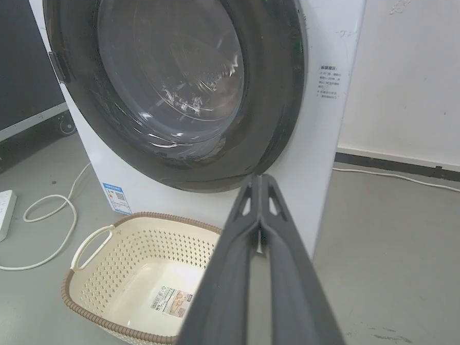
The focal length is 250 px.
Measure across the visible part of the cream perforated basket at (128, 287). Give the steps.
True size ≈ 25.2 cm
Endpoints: (110, 332), (160, 213)
Apparent size = √((160 − 110)² + (332 − 213)²) = 129 px
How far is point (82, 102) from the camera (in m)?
0.506
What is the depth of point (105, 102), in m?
0.504
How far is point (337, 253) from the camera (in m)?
0.675
